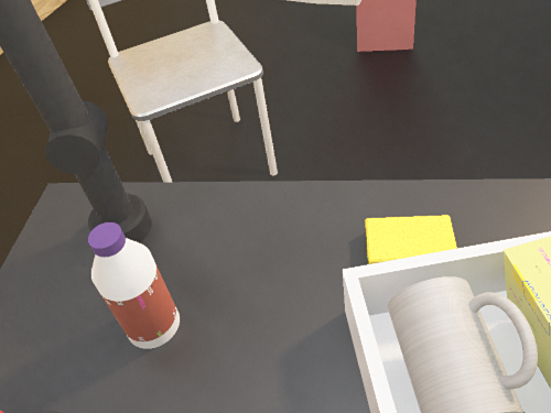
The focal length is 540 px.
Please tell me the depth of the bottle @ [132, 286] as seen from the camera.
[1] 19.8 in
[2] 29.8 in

1

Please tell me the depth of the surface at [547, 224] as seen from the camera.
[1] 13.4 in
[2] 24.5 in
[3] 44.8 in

2

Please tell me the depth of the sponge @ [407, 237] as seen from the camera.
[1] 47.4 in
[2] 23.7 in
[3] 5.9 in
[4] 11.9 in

2

